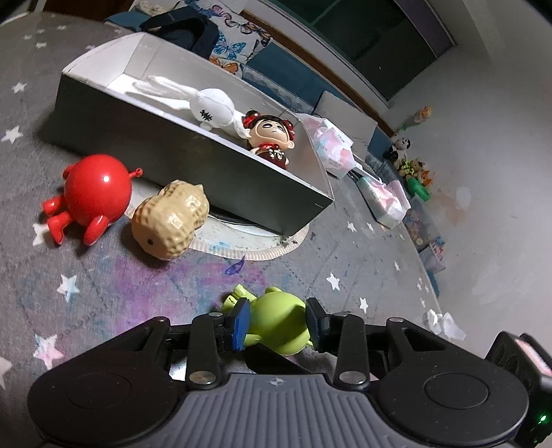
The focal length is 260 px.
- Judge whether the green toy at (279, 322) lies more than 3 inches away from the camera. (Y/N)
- Y
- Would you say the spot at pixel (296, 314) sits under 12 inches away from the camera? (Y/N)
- Y
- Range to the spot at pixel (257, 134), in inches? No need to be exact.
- 12 inches
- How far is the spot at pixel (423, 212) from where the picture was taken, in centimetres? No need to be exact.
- 184 centimetres
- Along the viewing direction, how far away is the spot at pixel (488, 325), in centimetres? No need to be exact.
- 139 centimetres
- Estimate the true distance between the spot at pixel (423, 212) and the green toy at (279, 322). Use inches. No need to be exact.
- 82 inches
